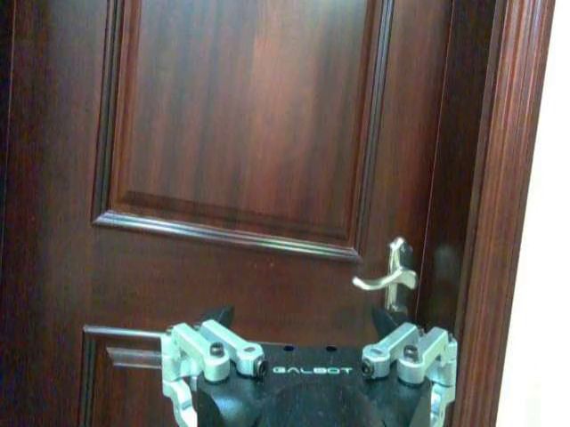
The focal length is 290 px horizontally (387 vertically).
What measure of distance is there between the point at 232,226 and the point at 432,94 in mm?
407

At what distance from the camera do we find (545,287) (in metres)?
0.481

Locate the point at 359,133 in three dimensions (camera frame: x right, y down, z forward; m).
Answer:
(0.126, -0.112, 0.519)

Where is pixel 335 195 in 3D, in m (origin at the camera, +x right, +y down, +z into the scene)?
(0.082, -0.029, 0.518)

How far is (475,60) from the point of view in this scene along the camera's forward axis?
472 mm

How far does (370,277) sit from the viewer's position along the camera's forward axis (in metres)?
0.532

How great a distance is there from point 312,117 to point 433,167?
0.780 feet

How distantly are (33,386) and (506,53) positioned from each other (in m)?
0.817

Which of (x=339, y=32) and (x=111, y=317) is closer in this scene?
(x=111, y=317)

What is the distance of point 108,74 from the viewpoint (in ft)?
1.471

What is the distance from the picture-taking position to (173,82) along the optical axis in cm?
46.5

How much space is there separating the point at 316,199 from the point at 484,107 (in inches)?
11.17

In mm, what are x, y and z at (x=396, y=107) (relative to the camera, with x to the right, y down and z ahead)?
(196, -150, 527)

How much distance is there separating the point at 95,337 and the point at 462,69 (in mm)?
693

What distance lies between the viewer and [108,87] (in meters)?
0.450

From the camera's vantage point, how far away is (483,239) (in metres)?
0.439

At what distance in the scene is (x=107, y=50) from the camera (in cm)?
44.6

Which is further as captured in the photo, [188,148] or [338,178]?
[338,178]

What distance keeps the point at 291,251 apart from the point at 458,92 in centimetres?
35.3

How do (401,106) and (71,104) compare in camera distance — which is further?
(401,106)

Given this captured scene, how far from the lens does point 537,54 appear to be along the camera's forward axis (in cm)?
42.9
